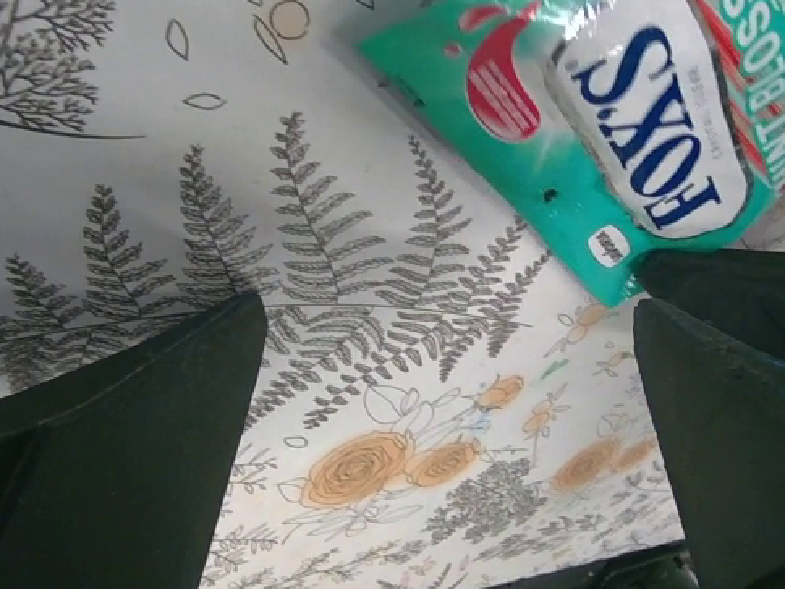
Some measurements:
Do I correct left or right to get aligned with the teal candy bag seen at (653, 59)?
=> right
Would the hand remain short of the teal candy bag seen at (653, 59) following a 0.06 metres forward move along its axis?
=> nope
